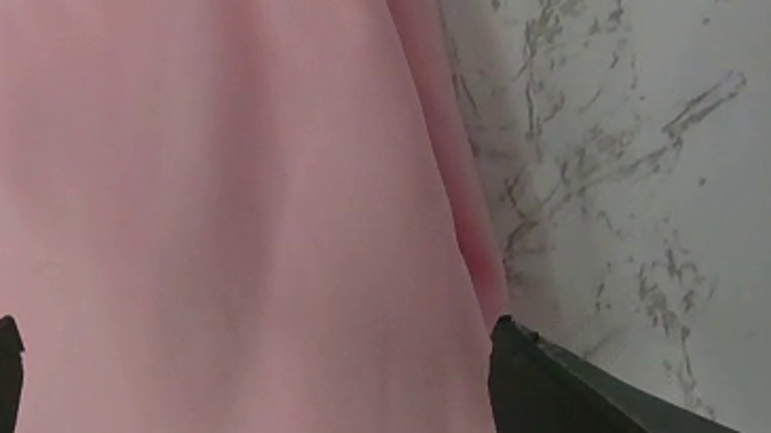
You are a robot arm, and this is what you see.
(1) Fingertips: closer than 5 centimeters to the cloth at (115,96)?
Solution: No.
